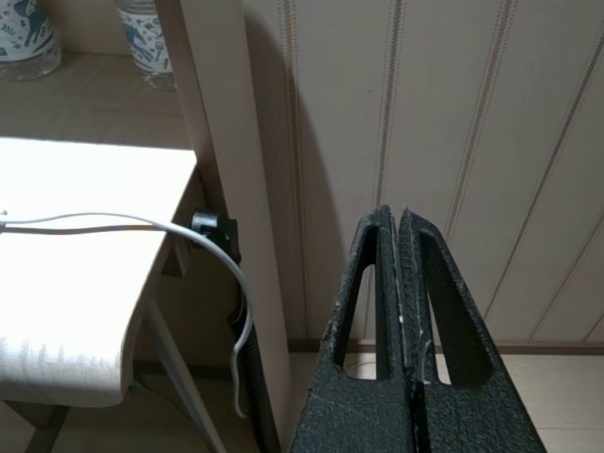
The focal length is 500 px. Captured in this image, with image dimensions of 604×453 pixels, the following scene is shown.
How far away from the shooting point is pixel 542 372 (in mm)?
1092

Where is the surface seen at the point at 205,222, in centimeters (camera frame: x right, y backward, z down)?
(-7.9, -42.7, -0.3)

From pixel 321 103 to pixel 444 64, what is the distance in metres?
0.159

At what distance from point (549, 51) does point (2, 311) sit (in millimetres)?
577

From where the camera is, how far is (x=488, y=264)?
0.868 metres

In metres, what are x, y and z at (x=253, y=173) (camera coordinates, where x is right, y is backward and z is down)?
(-0.055, -0.593, -0.062)

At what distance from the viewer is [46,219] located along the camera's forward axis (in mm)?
384

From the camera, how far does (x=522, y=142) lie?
65.5cm

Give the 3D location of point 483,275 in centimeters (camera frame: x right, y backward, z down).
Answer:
(33.5, -89.8, 9.1)

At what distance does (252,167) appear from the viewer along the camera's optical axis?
593 millimetres

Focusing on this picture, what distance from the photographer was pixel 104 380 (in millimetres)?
329

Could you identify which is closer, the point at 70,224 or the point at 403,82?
the point at 70,224

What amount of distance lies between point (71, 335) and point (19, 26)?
341 mm

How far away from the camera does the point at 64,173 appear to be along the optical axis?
0.417 meters

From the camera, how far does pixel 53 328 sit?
33.3cm

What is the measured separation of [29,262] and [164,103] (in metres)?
0.189

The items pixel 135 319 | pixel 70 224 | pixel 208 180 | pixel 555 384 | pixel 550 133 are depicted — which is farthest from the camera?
pixel 555 384

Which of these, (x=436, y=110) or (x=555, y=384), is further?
(x=555, y=384)

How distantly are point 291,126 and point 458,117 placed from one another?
8.64 inches

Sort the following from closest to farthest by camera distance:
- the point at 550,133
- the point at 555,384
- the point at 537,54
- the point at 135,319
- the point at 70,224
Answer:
the point at 135,319 < the point at 70,224 < the point at 537,54 < the point at 550,133 < the point at 555,384

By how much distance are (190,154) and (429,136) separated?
361 mm

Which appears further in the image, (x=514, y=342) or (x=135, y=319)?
(x=514, y=342)

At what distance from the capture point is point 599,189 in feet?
2.312
